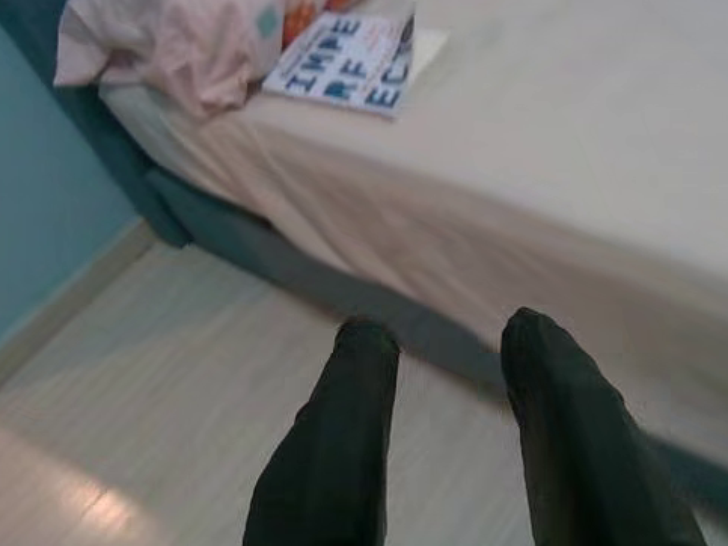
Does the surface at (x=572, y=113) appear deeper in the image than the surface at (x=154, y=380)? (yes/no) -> No.
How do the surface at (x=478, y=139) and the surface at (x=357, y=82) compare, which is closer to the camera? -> The surface at (x=478, y=139).
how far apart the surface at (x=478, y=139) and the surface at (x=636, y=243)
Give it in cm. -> ~19.2 centimeters.
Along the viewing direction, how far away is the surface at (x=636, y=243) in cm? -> ~49.9 centimeters.
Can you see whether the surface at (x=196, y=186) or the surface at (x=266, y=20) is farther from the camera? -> The surface at (x=196, y=186).
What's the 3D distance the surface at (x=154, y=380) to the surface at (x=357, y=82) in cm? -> ~63.0 centimeters.
